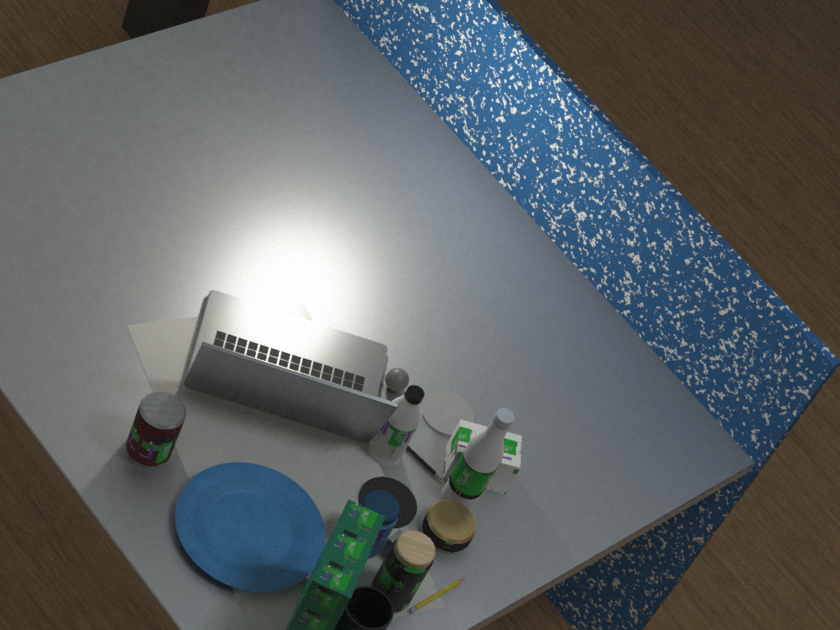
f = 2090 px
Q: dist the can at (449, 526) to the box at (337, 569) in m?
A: about 0.40 m
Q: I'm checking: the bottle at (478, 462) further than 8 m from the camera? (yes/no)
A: no
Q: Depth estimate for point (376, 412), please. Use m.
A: about 3.33 m
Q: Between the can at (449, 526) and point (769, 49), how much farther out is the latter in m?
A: about 2.41 m
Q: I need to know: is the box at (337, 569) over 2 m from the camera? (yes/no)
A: yes
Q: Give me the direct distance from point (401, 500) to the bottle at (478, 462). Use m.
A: about 0.16 m
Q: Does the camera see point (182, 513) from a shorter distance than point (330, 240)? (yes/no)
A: yes
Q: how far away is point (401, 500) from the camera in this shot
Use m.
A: about 3.42 m
